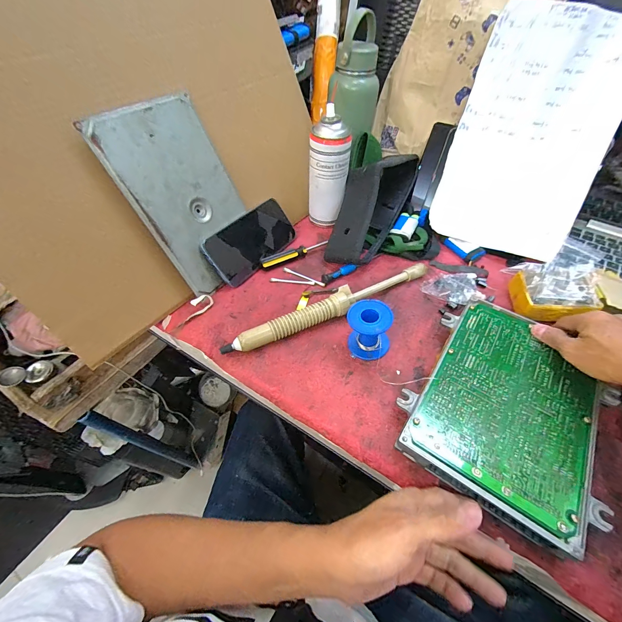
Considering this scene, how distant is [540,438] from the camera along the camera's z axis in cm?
30.6

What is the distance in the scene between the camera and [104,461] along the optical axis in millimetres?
954

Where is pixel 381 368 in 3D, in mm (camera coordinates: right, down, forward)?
(89, 72, 382)

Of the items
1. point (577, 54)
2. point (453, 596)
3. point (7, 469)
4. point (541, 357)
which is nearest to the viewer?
point (453, 596)

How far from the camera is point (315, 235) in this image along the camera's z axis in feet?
1.791

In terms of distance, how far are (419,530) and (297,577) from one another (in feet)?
0.329

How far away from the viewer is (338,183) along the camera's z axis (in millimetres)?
512

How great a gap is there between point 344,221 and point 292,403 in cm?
29.8

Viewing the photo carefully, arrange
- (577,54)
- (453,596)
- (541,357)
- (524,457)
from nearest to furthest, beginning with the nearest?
1. (453,596)
2. (524,457)
3. (541,357)
4. (577,54)

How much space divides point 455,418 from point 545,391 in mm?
115

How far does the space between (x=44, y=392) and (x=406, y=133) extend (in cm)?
74.5

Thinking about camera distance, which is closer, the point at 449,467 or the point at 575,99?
the point at 449,467

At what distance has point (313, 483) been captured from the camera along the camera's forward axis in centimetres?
57.4

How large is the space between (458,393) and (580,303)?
0.762ft

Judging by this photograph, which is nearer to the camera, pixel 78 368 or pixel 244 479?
pixel 78 368

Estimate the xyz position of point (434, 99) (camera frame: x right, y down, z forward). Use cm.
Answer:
(21.2, -36.1, 51.8)

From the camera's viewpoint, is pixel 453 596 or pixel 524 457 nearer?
pixel 453 596

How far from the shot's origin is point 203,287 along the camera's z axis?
0.440 metres

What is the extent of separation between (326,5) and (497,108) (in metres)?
0.424

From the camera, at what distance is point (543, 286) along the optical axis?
0.426 meters

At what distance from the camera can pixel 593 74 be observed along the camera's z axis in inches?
16.97

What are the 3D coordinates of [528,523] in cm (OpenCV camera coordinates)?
(18.9, 18.5, 26.4)

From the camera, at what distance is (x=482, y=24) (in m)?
0.440
